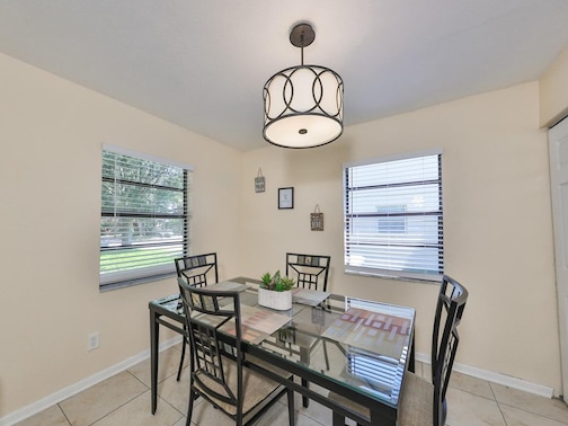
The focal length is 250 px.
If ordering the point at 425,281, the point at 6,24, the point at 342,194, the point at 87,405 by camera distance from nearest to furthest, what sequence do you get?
the point at 6,24 < the point at 87,405 < the point at 425,281 < the point at 342,194

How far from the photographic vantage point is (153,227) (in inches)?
99.6

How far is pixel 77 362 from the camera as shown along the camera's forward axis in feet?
6.04

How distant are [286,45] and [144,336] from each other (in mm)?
2762

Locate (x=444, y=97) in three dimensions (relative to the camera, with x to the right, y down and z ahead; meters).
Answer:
(1.41, -1.01, 2.30)

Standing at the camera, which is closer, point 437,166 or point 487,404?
point 487,404

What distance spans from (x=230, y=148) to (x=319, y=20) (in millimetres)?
2310

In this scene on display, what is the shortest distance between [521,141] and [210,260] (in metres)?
3.22

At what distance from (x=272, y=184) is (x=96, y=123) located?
6.50 feet

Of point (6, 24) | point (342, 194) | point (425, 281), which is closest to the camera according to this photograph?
point (6, 24)

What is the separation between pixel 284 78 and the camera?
1291mm

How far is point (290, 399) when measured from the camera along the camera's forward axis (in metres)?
1.41

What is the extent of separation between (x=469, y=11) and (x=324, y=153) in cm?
169

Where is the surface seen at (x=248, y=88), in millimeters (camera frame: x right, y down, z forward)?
(-305, -1026, 2068)

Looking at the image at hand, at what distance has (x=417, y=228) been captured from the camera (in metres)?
2.47

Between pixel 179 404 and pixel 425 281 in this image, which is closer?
pixel 179 404

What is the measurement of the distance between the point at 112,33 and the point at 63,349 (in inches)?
88.9

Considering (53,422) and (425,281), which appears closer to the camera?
(53,422)

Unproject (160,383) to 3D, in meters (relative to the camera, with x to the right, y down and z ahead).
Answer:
(-1.04, 1.43, 1.97)

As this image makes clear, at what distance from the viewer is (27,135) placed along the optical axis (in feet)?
5.48

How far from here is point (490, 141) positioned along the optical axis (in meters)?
2.21

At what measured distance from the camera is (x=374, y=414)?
34.7 inches

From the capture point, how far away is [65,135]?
73.7 inches
